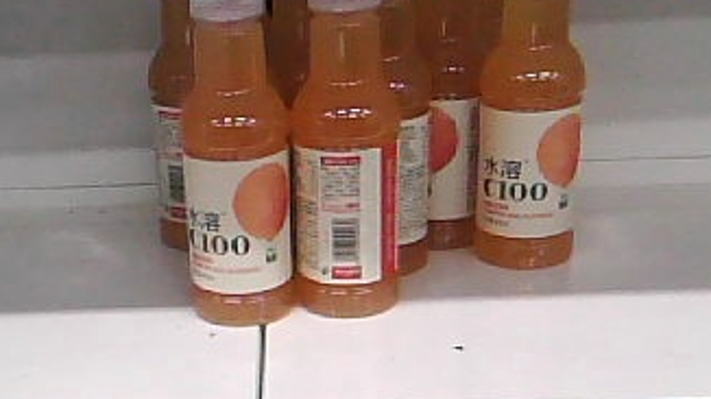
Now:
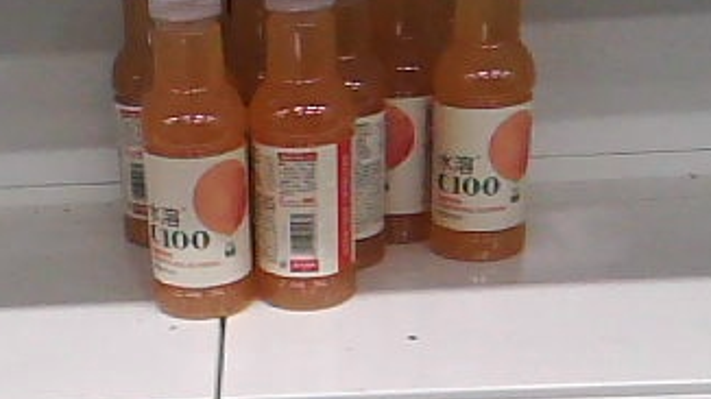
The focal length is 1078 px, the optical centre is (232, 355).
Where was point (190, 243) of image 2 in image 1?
[230, 248]
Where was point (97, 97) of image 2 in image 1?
[133, 97]
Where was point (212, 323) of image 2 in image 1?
[252, 331]
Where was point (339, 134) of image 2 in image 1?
[383, 137]
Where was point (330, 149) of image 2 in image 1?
[374, 153]
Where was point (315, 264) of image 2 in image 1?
[357, 271]
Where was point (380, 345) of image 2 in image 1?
[424, 355]
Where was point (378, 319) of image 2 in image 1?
[422, 328]
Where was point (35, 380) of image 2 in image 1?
[71, 388]
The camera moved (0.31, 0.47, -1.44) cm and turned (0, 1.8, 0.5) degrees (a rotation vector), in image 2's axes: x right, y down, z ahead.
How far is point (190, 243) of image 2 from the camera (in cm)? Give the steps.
Match in image 1: (230, 248)
Lens distortion: small
With the camera's turn undone = (230, 248) rotated by (0, -1.8, -0.5) degrees = (195, 248)
Parallax in x = 195 - 190 = 5 px, too small to triangulate
Depth ≈ 64.5 cm
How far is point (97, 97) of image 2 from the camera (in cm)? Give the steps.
Match in image 1: (133, 97)
Lens distortion: small
With the camera's turn undone = (133, 97) rotated by (0, -1.8, -0.5) degrees = (96, 97)
Parallax in x = 96 - 97 = -1 px, too small to triangulate
Depth ≈ 84.1 cm
